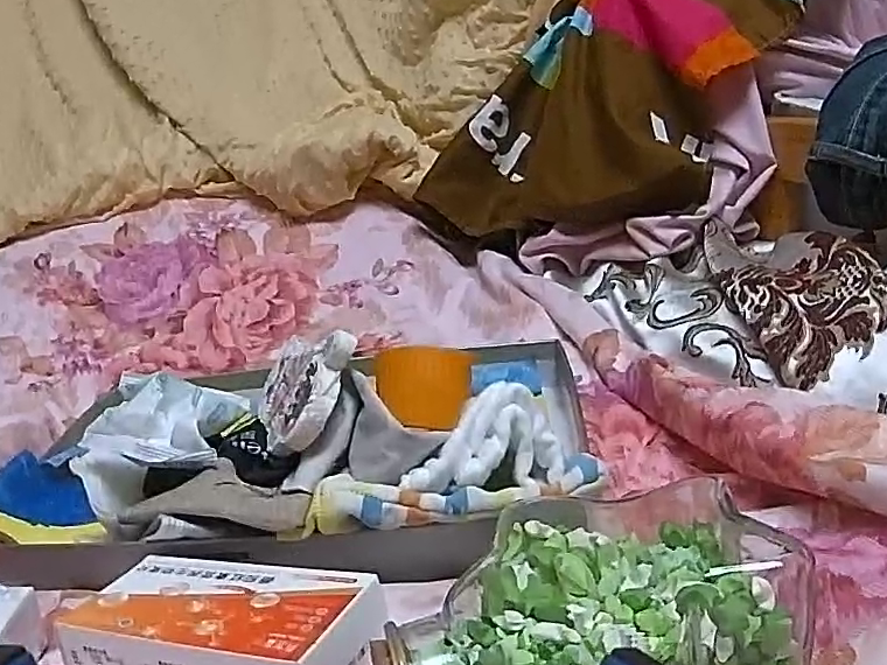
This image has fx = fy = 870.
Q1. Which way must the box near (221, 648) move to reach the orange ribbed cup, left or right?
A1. Right

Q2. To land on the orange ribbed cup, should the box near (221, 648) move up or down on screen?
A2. Up

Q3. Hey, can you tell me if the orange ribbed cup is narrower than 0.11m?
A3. Yes

